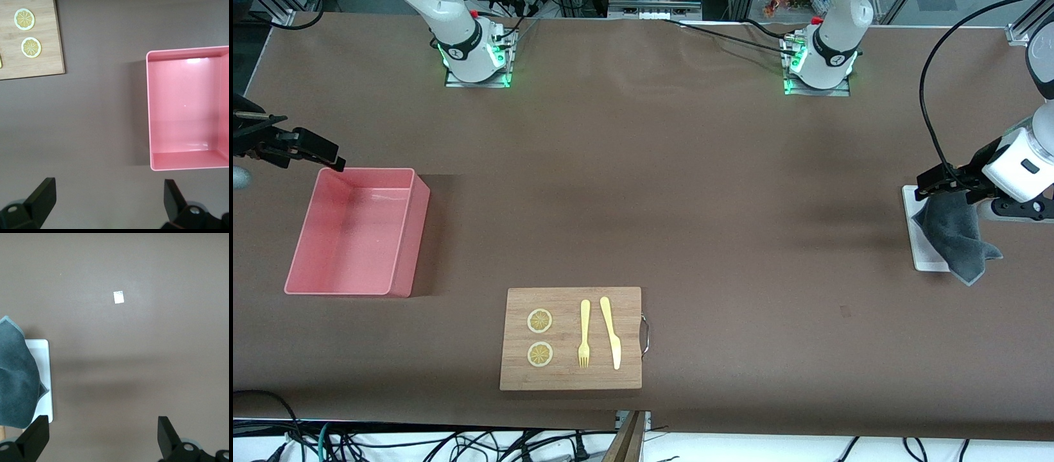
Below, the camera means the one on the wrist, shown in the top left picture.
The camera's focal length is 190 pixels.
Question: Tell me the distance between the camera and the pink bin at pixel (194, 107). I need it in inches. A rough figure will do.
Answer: 22

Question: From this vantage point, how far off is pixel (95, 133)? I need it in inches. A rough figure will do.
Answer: 24

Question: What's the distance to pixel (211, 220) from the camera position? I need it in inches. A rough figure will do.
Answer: 4

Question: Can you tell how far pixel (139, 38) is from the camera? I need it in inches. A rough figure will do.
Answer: 21

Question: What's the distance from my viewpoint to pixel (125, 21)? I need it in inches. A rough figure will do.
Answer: 21

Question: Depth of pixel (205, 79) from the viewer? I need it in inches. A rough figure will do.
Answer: 21

